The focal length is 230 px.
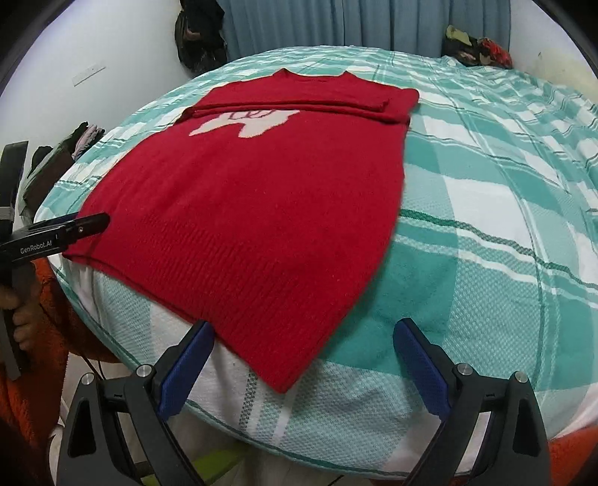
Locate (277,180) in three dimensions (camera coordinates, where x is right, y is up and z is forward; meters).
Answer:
(-0.017, 0.053, 0.152)

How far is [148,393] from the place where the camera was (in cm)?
5.3

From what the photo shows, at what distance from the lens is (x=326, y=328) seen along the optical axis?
10.0 cm

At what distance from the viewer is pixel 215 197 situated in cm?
14.8

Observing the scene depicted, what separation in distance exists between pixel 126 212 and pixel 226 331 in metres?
0.153

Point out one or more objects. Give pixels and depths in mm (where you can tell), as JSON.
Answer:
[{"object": "pale pink motif", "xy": [246, 122], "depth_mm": 225}, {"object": "dark bag", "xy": [199, 37]}]

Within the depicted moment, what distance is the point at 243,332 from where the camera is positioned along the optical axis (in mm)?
106

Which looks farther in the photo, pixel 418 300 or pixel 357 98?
pixel 357 98

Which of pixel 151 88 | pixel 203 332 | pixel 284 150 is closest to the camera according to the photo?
pixel 203 332

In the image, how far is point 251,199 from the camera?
0.471 feet

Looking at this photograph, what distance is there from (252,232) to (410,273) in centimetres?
8.9

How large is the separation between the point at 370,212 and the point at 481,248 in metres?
0.078

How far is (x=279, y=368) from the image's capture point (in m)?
0.096

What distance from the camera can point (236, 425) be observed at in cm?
11.4

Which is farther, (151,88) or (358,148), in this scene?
(151,88)

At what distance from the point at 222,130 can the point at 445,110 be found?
0.365 metres

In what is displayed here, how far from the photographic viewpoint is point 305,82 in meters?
0.345

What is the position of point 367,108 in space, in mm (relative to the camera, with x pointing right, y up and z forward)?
(84, 192, 246)
